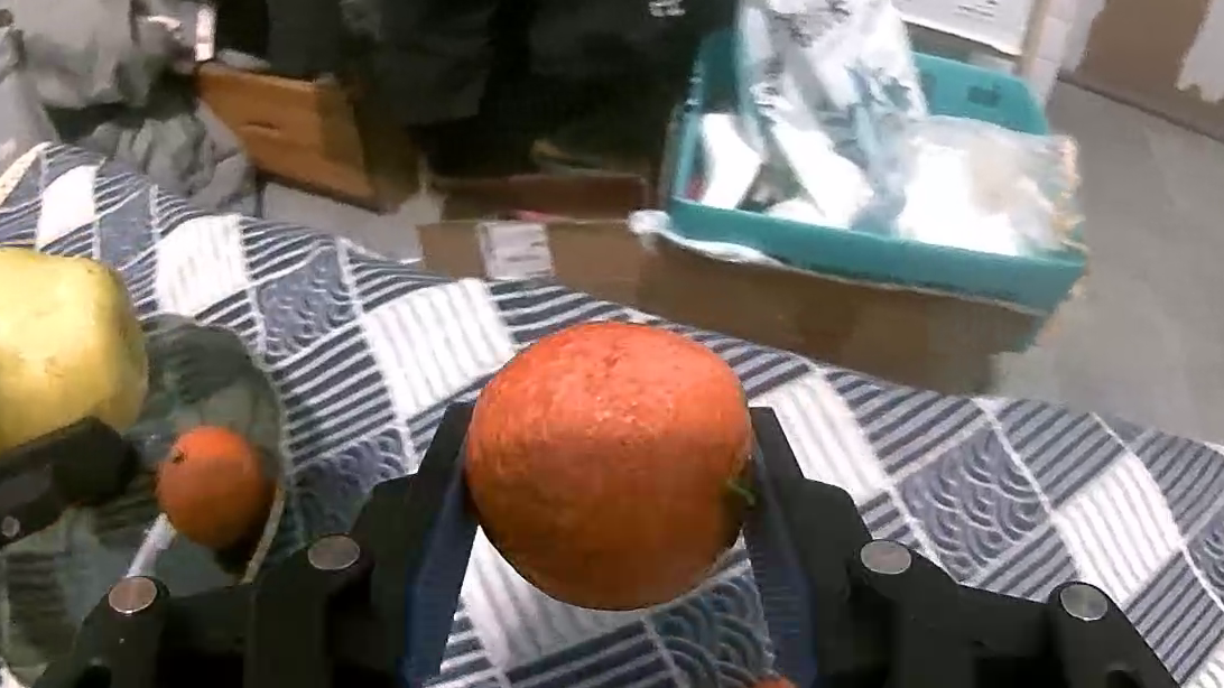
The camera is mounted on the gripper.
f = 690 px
Is the orange @ 610,445's width bigger than 3 cm?
(A) Yes
(B) No
A
In this picture, how far from the camera is the orange @ 610,445?
(A) 9.3 cm
(B) 5.8 cm
A
